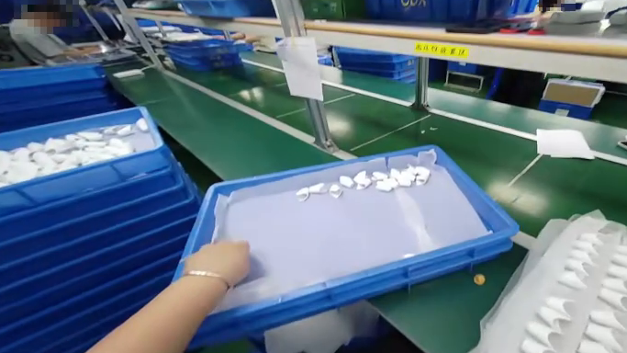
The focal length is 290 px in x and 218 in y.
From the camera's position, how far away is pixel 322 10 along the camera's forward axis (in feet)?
2.713

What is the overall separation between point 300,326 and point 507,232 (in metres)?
0.722

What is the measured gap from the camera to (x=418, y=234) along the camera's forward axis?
0.563 metres

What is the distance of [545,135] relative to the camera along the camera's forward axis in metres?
0.845

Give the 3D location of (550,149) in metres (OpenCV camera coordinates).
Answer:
(0.797, -0.106, 0.786)

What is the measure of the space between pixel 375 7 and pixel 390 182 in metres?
0.630

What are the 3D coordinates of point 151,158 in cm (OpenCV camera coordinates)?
(-33.0, -6.5, 76.5)

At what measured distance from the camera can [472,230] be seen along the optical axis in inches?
20.87

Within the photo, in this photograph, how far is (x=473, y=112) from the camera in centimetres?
244.9

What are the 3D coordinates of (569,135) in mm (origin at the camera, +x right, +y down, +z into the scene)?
(925, -178, 814)

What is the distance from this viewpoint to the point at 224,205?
76.6cm

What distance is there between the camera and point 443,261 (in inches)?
19.10

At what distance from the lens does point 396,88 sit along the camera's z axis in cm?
172.1

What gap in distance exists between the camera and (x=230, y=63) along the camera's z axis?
233.6 cm
